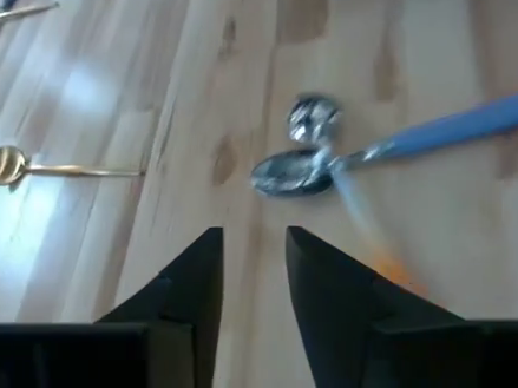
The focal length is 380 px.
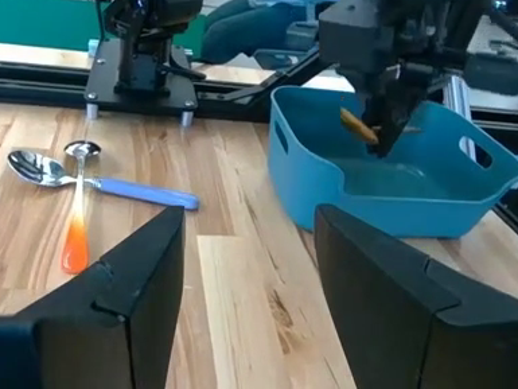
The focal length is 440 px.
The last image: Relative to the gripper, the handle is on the left.
